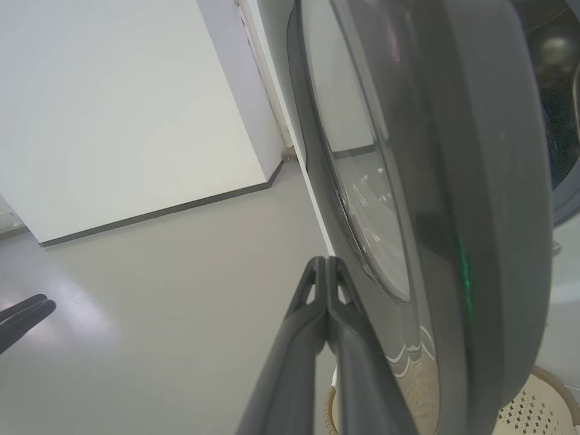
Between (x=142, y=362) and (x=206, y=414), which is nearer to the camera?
(x=206, y=414)

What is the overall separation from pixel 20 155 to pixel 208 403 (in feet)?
6.34

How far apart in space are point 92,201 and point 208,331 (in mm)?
1431

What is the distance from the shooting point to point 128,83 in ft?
5.40

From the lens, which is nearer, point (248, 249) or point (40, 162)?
point (248, 249)

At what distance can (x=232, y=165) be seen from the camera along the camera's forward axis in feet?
5.92

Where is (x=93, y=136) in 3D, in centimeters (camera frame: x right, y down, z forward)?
(-109.0, -44.3, 175.6)

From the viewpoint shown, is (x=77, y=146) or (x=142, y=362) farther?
(x=77, y=146)

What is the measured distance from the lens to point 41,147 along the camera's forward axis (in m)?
1.76

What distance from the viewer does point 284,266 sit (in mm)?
1060

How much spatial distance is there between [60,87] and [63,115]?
0.14 meters

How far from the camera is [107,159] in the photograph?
1814 mm

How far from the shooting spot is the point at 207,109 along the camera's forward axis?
65.34 inches

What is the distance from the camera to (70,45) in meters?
1.54

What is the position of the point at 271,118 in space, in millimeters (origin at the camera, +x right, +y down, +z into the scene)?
(-121, -641, 1998)

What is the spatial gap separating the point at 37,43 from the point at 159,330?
1501mm

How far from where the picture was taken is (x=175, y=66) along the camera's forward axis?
61.05 inches

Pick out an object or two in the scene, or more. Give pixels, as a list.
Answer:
- steel drum [560, 90]
